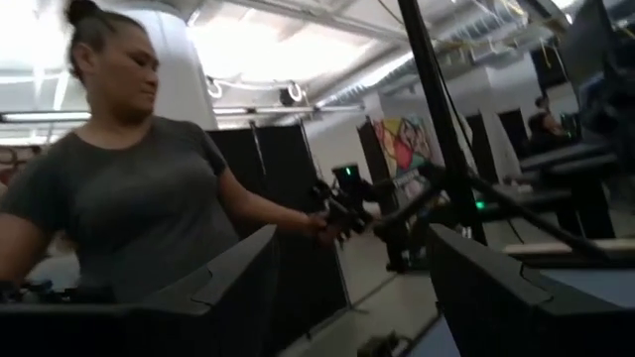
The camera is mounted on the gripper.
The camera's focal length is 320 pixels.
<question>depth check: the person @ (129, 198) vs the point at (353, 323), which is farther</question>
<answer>the point at (353, 323)</answer>
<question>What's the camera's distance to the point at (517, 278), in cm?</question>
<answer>around 6.7cm</answer>
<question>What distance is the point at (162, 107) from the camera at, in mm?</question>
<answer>around 2946mm</answer>
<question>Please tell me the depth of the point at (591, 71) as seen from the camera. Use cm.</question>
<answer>around 114.1cm</answer>
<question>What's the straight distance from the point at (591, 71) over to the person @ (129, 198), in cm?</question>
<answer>around 150.2cm</answer>
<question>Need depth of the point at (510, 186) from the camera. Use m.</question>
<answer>around 1.346m</answer>
